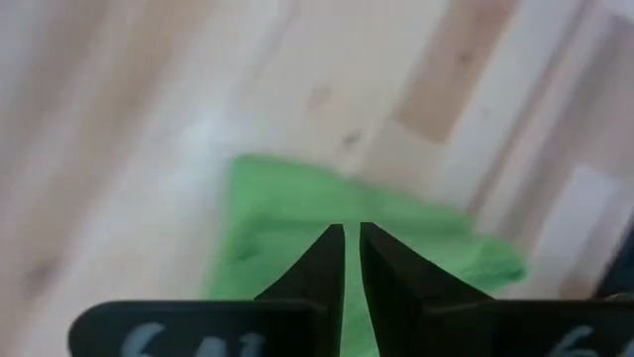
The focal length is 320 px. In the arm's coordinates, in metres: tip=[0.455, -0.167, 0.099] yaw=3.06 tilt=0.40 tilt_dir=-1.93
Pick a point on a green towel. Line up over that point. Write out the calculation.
Green towel: at (289, 197)
Where the gripper would land: (319, 218)
Gap right in the picture ~ -0.018 m
Gap up in the picture ~ 0.014 m
Picture right, in the arm's axes = (cos(yaw), sin(yaw)) = (cos(3.06), sin(3.06)) = (-0.997, 0.082)
Picture up, in the arm's axes = (-sin(yaw), cos(yaw)) = (-0.082, -0.997)
Move = gap right * picture right + gap up * picture up = -0.018 * (-0.997, 0.082) + 0.014 * (-0.082, -0.997) = (0.017, -0.015) m
New position = tip + move = (0.455, -0.167) + (0.017, -0.015) = (0.472, -0.182) m
Distance to move = sqrt(0.017**2 + (-0.015)**2) = 0.023 m
Lined up before the move (within 0.02 m)? 0.023 >= 0.02, so no
